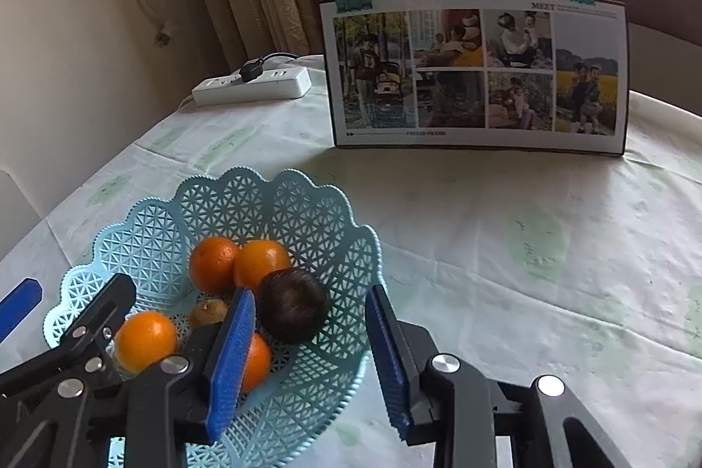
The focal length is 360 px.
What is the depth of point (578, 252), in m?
0.192
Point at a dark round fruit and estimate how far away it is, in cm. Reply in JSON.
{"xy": [291, 302], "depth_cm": 18.5}
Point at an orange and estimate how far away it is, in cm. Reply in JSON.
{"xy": [214, 255], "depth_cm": 22.5}
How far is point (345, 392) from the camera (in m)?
0.122
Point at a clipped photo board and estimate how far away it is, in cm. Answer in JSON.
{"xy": [447, 68], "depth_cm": 27.8}
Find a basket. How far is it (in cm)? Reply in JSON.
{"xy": [318, 376], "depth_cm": 16.8}
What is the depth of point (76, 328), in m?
0.118
